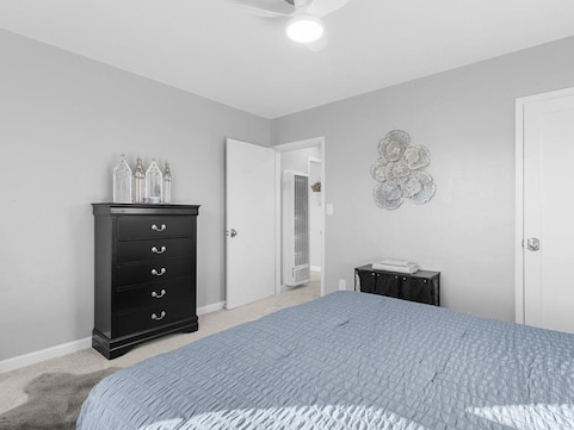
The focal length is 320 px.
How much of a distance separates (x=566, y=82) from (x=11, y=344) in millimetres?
4617

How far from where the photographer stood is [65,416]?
6.15 ft

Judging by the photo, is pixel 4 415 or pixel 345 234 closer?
pixel 4 415

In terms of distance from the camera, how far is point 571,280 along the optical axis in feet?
7.69

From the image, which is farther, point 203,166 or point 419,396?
point 203,166

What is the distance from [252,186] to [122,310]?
2.04m

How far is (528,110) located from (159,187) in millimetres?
3307

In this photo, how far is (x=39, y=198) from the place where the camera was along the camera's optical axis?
261 centimetres

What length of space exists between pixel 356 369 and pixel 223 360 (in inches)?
19.5

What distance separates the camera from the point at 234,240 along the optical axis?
3.92 metres

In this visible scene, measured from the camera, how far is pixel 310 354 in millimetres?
1283

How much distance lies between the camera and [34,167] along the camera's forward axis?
8.48ft

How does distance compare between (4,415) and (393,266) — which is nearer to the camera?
(4,415)

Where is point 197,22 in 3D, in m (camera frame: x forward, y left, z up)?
(2.26, 0.62, 1.35)

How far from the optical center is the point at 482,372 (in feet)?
3.68

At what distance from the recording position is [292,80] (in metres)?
3.22

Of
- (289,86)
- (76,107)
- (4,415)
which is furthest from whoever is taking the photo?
(289,86)

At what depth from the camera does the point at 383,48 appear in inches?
101

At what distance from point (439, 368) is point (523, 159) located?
86.0 inches

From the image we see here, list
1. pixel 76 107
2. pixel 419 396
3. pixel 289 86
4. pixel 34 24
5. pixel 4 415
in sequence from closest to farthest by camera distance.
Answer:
1. pixel 419 396
2. pixel 4 415
3. pixel 34 24
4. pixel 76 107
5. pixel 289 86

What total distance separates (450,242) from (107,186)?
3186 millimetres

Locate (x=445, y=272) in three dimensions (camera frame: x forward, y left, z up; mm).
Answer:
(2953, -1501, -538)

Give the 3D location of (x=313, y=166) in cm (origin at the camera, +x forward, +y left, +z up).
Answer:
(624, -53, 96)
